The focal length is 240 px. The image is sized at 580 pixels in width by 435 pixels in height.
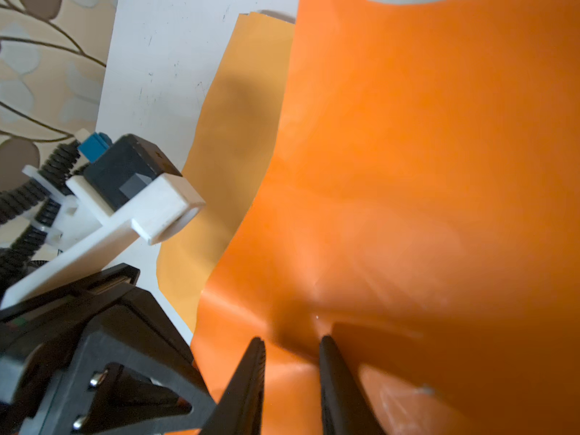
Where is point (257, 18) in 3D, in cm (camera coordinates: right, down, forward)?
(-2.9, -16.5, 21.1)

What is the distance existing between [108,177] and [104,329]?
6.6 cm

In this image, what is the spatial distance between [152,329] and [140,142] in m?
0.093

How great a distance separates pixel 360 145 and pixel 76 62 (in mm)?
608

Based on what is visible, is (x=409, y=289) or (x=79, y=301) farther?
(x=79, y=301)

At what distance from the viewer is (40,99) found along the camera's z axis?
430 millimetres

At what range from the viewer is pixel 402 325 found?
0.085 meters

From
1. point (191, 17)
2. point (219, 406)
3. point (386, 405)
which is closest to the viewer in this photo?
point (219, 406)

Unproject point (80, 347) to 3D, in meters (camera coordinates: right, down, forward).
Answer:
(-0.096, 0.055, 0.113)

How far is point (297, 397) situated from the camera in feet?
0.312

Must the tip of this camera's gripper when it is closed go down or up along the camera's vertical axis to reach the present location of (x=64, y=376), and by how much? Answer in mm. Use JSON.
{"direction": "down", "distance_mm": 20}

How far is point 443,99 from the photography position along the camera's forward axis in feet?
0.206

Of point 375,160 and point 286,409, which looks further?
point 286,409

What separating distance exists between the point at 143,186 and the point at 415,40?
118 millimetres

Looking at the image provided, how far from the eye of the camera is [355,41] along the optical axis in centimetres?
7.5

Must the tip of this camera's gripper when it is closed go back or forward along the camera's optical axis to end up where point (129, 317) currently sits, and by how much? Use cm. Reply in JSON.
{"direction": "forward", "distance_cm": 3.3}

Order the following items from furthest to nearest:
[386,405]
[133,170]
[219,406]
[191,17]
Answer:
[191,17] > [133,170] > [386,405] > [219,406]

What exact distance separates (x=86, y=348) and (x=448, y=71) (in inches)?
6.73

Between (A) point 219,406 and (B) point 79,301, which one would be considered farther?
(B) point 79,301

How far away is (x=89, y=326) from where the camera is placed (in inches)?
4.53

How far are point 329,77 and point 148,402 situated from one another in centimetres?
18.0

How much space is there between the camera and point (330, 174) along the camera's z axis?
0.274 feet

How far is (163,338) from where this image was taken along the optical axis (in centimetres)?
13.7

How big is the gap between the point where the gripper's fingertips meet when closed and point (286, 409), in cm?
2.2

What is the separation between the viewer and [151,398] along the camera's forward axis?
0.142m

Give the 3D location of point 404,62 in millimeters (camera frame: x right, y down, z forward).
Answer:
(33, -41, 68)

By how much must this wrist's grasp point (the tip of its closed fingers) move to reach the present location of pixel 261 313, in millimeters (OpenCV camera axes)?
(-13, -8, 16)
